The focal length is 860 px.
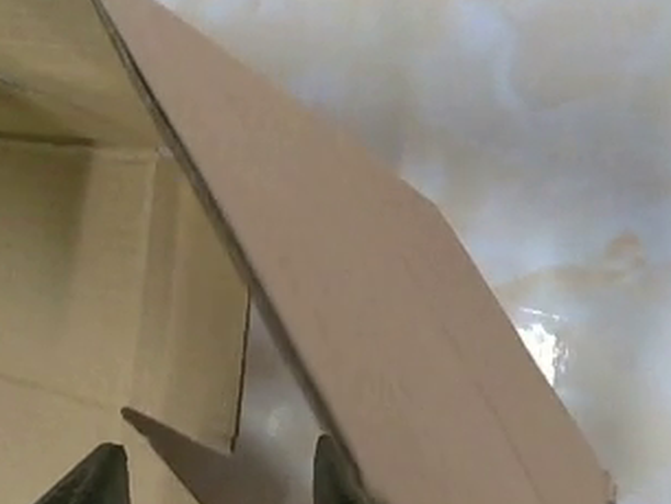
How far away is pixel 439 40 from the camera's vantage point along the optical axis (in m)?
0.194

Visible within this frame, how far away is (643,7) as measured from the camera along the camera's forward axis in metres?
0.178

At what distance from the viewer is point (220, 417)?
0.634 feet

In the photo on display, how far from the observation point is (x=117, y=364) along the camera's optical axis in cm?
19.0

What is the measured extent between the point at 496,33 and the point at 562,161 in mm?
31

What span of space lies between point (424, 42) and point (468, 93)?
0.61 inches

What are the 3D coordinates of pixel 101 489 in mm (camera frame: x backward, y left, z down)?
(-116, 33, 33)

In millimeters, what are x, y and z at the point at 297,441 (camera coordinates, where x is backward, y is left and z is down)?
(-196, 9, 44)

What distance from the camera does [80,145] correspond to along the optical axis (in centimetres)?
19.0

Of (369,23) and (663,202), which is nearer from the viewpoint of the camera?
(663,202)

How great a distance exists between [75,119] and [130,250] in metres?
0.031

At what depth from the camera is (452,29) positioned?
19.3 cm

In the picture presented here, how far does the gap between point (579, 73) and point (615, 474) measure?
0.080m

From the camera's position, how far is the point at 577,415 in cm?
17.4

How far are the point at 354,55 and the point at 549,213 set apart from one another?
57 millimetres

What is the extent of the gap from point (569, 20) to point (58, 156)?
0.113 meters

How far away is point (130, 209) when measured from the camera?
187 mm

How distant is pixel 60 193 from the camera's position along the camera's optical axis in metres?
0.194

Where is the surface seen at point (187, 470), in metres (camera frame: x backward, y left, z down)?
(-0.200, 0.036, 0.052)
